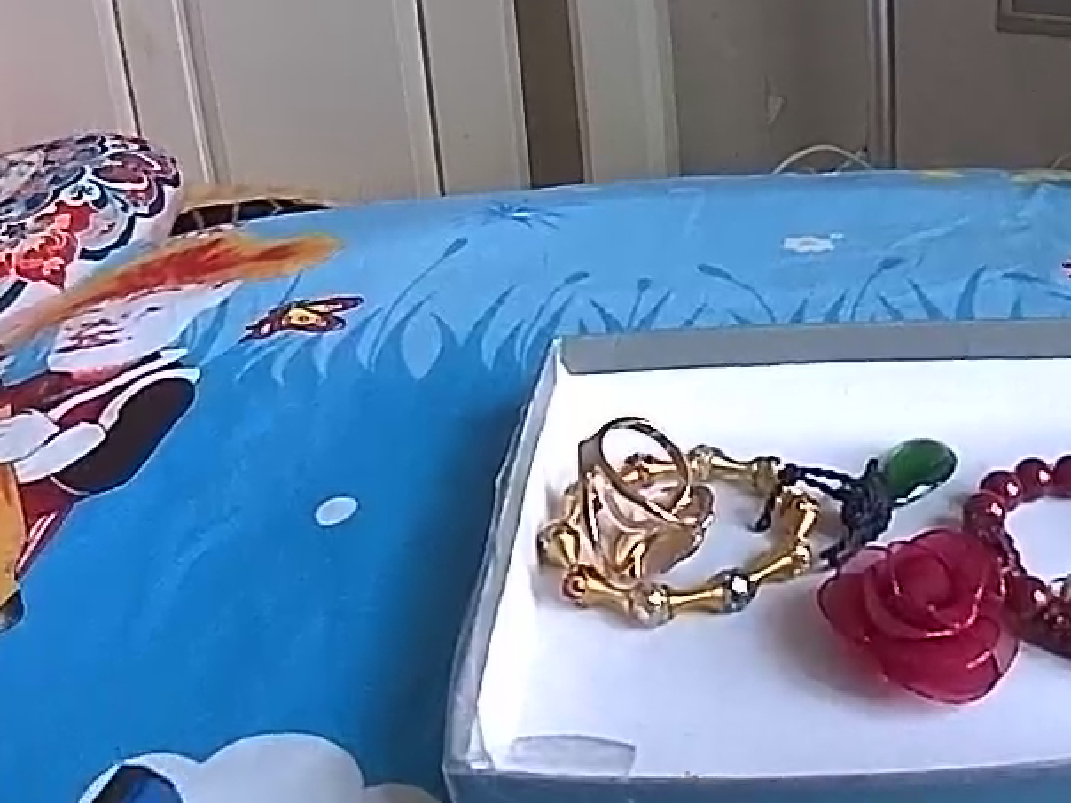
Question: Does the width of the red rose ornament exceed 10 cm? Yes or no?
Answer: No.

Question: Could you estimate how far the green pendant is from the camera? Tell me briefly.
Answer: 30.2 cm.

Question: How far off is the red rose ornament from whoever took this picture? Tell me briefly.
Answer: The red rose ornament sits about 23.0 cm away.

